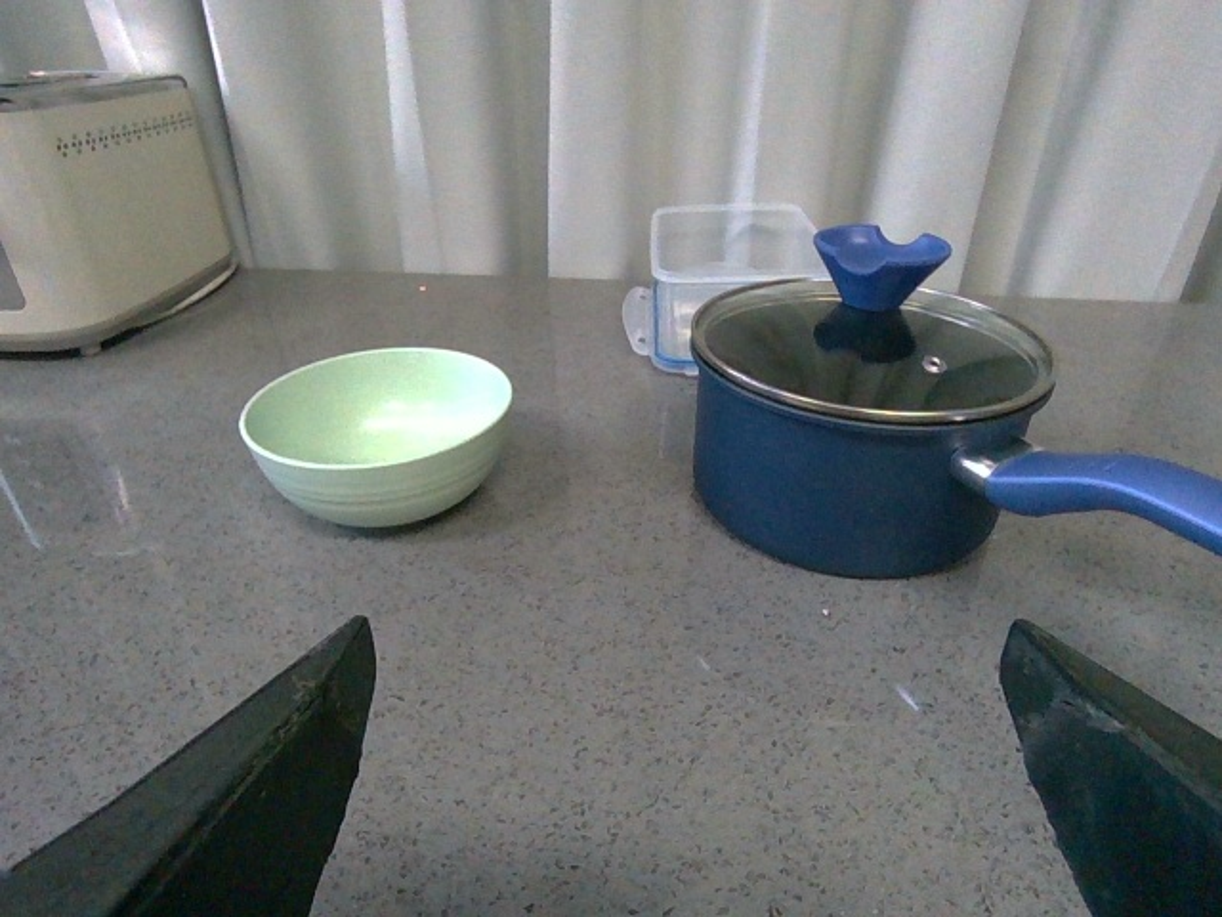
Bucketing x into two bins where bin 0 is the left half, which does the part of the dark blue pot at (x=869, y=449) fall in, column 0 or column 1? -> column 1
Assuming x increases rightward, does the dark blue pot at (x=869, y=449) have a larger x-coordinate than the image's centre pixel? -> yes
